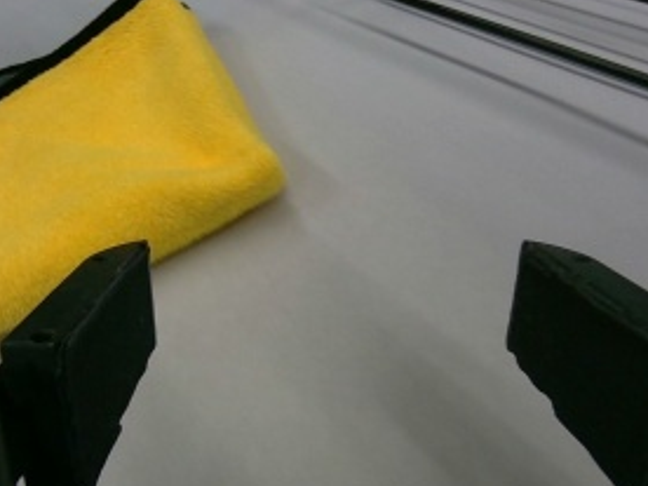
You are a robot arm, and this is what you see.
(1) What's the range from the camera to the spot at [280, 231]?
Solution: 18.6cm
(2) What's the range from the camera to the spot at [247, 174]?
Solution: 18.3cm
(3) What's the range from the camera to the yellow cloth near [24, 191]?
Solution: 19.6cm
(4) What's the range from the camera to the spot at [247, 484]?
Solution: 13.8cm
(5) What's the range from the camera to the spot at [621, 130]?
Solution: 19.0cm
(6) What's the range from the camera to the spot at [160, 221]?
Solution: 17.8cm
